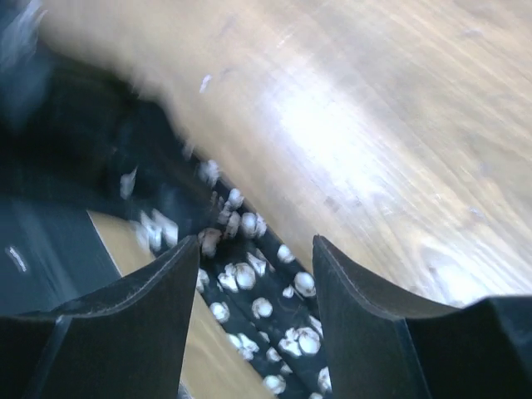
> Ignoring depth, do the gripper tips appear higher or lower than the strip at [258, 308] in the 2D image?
higher
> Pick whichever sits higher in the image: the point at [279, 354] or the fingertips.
the fingertips
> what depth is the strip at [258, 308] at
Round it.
21 cm
